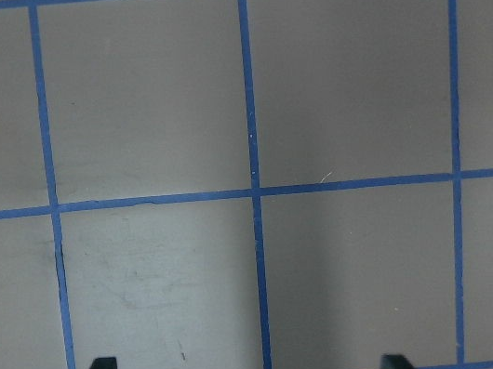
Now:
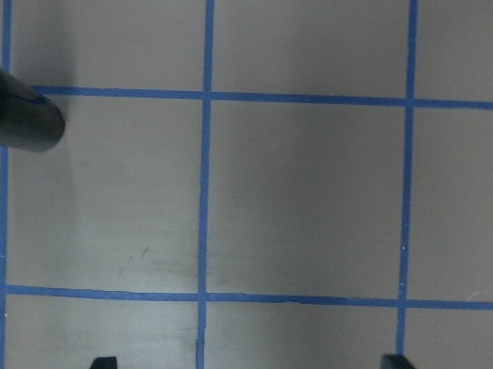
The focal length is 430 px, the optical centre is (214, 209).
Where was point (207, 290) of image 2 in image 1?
[59, 201]
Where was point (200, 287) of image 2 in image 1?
[51, 199]
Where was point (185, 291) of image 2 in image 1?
[36, 205]
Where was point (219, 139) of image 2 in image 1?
[50, 46]
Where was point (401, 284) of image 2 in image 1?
[253, 173]
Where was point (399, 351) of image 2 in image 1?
[259, 241]
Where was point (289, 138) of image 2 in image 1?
[121, 36]
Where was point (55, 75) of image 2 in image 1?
out of view
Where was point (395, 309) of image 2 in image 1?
[250, 198]
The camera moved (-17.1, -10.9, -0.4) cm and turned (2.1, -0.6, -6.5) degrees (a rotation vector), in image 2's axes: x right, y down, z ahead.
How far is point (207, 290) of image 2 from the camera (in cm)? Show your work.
Same point in image 1: (59, 201)
Lens distortion: small
With the camera's turn undone = (59, 201) rotated by (-2.1, 0.6, 6.5) degrees = (65, 200)
Parallax in x = 65 - 207 = -142 px
Pixels from centre = 65 - 214 = -149 px
Depth = (focal length × move right - pixels from centre × move ahead) / parallax = (430 × (-17.1) - (-149) × (-0.4)) / (-142) = (-7353 - 59.6) / (-142) = -7412.6 / (-142) = 52.2 cm
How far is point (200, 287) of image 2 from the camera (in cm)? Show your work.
Same point in image 1: (51, 199)
Lens distortion: small
With the camera's turn undone = (51, 199) rotated by (-2.1, 0.6, 6.5) degrees = (58, 197)
Parallax in x = 58 - 200 = -142 px
Pixels from centre = 58 - 214 = -156 px
Depth = (focal length × move right - pixels from centre × move ahead) / parallax = (430 × (-17.1) - (-156) × (-0.4)) / (-142) = (-7353 - 62.4) / (-142) = -7415.4 / (-142) = 52.2 cm
